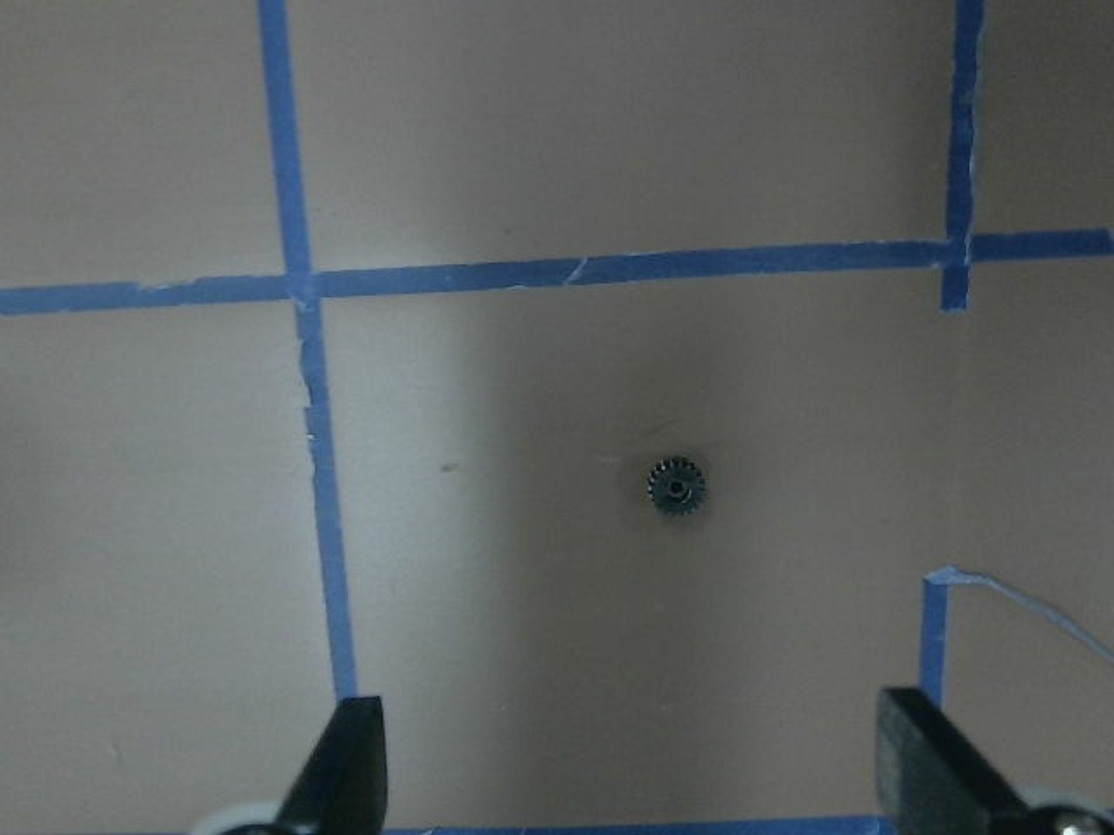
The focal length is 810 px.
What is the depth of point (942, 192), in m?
0.290
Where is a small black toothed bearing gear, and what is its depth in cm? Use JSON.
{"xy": [674, 486], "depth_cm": 31.4}
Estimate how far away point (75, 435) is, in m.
0.319
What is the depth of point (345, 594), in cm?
33.0
